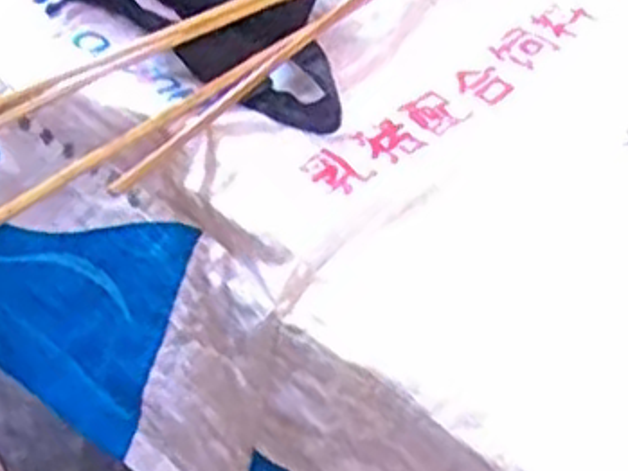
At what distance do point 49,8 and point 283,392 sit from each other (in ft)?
1.210

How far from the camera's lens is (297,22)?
78.1 centimetres

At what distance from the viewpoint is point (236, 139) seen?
2.320ft

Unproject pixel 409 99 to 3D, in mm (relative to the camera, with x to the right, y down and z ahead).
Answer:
(64, -92, 740)

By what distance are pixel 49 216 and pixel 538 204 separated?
13.67 inches

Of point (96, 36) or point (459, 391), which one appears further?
point (96, 36)

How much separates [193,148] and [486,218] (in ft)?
0.638

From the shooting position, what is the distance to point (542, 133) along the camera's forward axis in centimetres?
70.9

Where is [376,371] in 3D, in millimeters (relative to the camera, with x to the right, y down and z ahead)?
(34, 73, 590)

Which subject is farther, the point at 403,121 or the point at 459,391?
the point at 403,121

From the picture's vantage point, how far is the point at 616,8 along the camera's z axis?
78.6 cm

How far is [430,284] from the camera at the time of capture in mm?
620

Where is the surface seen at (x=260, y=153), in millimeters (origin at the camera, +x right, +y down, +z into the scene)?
(-35, -52, 700)

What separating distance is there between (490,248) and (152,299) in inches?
9.93

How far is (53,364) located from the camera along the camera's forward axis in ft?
2.703

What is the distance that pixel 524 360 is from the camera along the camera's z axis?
0.586 meters

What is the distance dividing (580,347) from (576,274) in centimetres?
5.4

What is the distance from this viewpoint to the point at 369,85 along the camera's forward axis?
747mm

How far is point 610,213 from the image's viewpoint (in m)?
0.658

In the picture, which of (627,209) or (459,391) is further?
(627,209)

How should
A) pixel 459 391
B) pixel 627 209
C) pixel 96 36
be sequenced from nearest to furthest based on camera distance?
pixel 459 391 < pixel 627 209 < pixel 96 36

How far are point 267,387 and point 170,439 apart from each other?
0.393ft

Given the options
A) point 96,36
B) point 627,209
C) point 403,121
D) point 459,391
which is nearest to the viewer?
point 459,391
